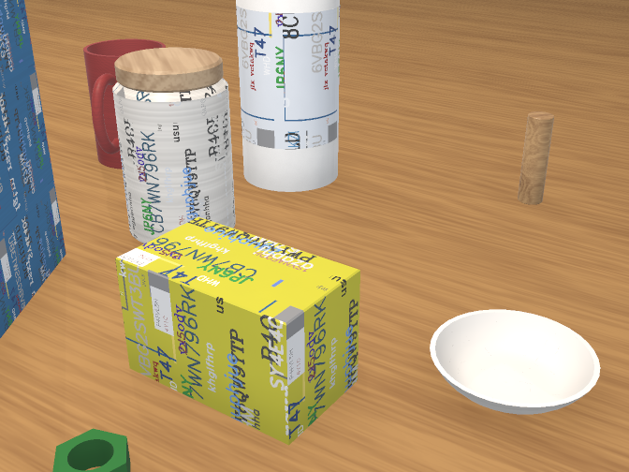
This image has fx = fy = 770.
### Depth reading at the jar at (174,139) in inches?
21.1

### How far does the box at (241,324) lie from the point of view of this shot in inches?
14.7

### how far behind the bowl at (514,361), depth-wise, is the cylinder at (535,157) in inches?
7.6

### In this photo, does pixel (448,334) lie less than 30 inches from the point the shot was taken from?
Yes.

